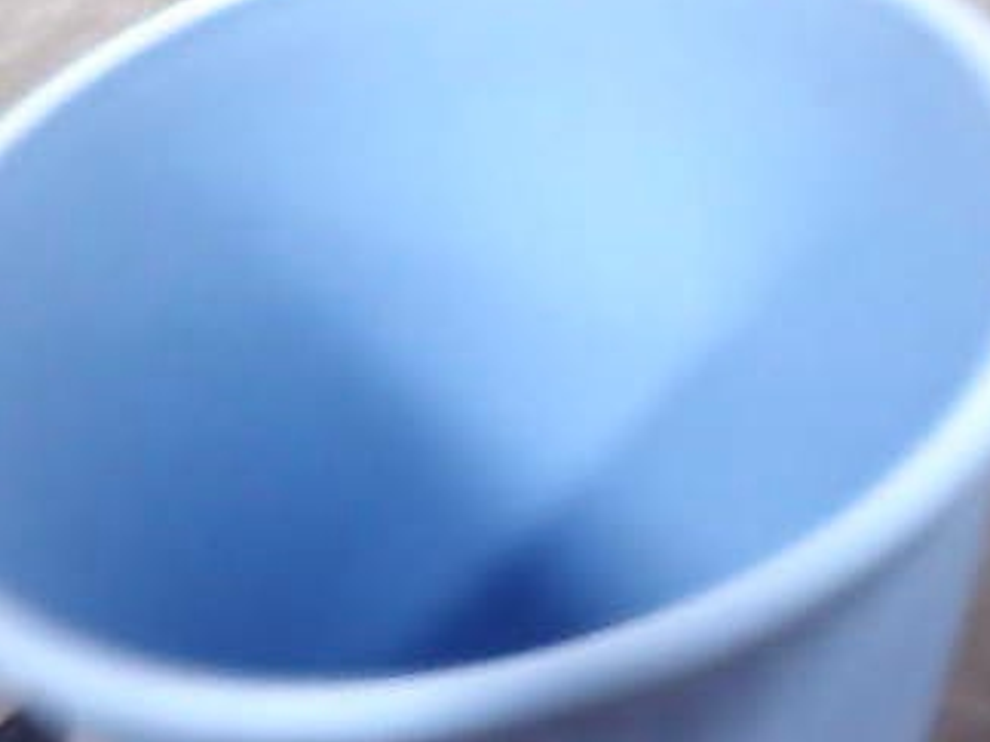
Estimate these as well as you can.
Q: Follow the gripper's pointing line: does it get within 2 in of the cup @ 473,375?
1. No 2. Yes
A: 2
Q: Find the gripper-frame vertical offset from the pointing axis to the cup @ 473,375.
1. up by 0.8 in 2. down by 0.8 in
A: 1
